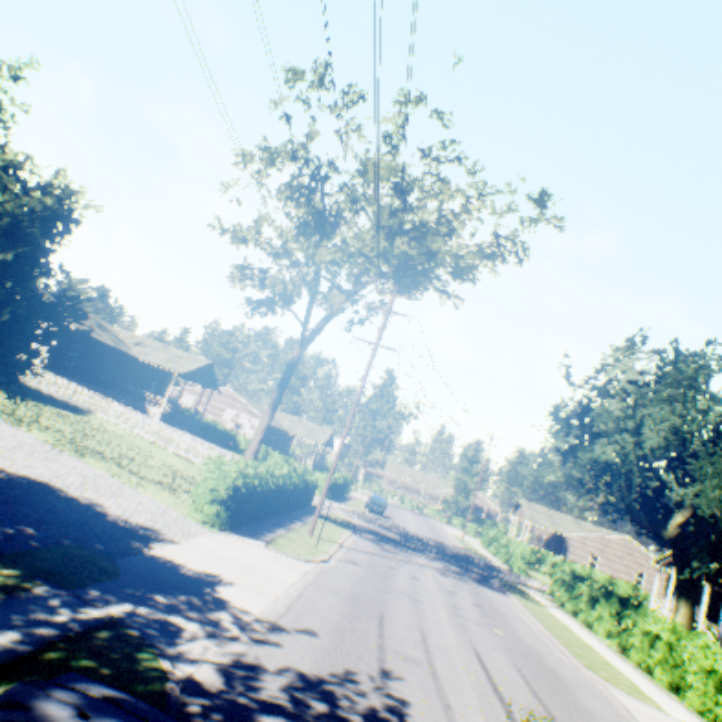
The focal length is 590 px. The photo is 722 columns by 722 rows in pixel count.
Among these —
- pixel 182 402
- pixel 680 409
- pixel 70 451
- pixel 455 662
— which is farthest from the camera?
pixel 182 402

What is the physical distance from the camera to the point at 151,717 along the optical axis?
4.72m

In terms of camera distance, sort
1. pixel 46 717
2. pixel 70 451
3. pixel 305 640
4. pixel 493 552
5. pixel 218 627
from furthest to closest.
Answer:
pixel 493 552 > pixel 70 451 > pixel 305 640 > pixel 218 627 > pixel 46 717

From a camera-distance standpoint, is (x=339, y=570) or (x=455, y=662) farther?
(x=339, y=570)

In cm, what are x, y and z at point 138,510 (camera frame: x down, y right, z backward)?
(437, -663, -1732)

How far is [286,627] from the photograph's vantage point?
40.7 ft

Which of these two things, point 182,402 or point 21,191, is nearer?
point 21,191

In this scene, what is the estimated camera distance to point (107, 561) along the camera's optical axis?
12022 mm

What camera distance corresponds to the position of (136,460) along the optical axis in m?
27.0

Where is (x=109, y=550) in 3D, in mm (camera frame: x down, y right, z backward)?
(4102, -5532, -12815)

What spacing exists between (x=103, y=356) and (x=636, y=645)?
40086 millimetres

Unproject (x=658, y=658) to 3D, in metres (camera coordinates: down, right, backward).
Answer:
(10.94, 10.94, -23.24)

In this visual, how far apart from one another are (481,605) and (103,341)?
3245 cm

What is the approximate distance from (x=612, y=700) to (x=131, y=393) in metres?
45.8

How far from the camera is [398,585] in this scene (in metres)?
22.6

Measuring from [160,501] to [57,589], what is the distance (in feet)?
35.3

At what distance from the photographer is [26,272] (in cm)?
908

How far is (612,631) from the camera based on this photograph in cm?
2966

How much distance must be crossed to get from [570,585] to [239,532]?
22.3 m

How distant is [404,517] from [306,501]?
31.5 metres

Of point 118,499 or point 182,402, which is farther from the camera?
point 182,402

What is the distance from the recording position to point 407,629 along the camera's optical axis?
16319 mm

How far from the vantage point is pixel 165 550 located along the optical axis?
1472 centimetres
